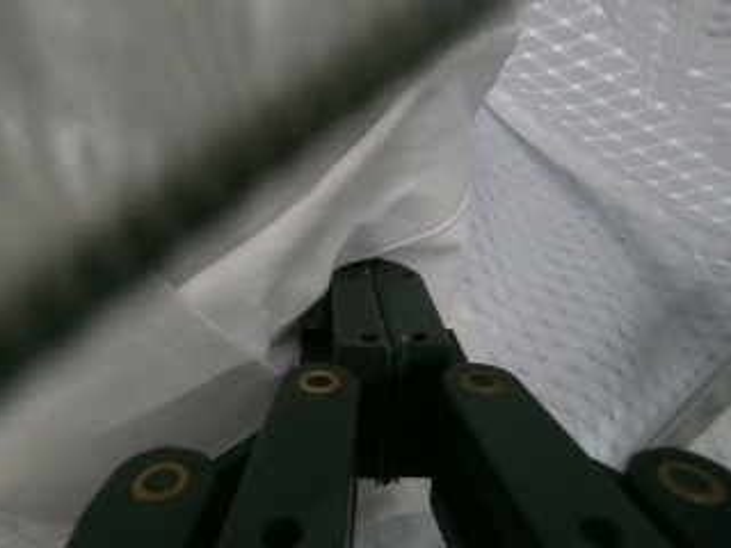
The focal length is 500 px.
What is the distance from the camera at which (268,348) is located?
0.105 meters

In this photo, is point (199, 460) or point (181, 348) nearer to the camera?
point (199, 460)

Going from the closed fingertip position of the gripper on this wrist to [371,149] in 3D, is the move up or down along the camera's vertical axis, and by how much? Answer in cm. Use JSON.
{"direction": "up", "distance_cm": 3.6}

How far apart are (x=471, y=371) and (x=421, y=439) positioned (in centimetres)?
1.5

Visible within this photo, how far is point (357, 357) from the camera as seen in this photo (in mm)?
80

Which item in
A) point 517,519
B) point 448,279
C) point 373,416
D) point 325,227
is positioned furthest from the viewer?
point 448,279

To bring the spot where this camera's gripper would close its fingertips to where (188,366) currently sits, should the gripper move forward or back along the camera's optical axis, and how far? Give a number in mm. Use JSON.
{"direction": "back", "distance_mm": 21}

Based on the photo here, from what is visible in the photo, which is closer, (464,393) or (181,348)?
(464,393)

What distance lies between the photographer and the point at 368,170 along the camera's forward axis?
0.115m

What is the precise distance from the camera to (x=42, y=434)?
88 millimetres

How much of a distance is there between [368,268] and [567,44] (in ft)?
0.565

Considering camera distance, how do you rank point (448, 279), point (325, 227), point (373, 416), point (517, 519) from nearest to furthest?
1. point (517, 519)
2. point (373, 416)
3. point (325, 227)
4. point (448, 279)

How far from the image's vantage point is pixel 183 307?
0.307 ft

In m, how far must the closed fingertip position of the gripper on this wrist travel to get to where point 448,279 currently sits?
0.036

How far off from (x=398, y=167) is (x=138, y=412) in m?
0.079

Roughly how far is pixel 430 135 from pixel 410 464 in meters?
0.080

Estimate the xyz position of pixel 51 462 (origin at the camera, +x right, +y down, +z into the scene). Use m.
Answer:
(-0.059, 0.036, 0.088)

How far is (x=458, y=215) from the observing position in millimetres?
137

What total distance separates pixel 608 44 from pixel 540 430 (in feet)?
0.733

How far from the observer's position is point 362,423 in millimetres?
81

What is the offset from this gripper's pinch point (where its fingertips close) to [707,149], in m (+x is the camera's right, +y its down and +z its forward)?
(0.138, -0.058, 0.098)

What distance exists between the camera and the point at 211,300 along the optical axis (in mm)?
94

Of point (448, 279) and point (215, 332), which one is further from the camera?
point (448, 279)

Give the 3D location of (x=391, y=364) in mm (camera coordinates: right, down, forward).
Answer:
(4, 15, 81)

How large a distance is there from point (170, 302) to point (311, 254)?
3.2cm

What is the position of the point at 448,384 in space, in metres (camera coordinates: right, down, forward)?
(0.012, 0.016, 0.073)

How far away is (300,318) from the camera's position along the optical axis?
0.356 feet
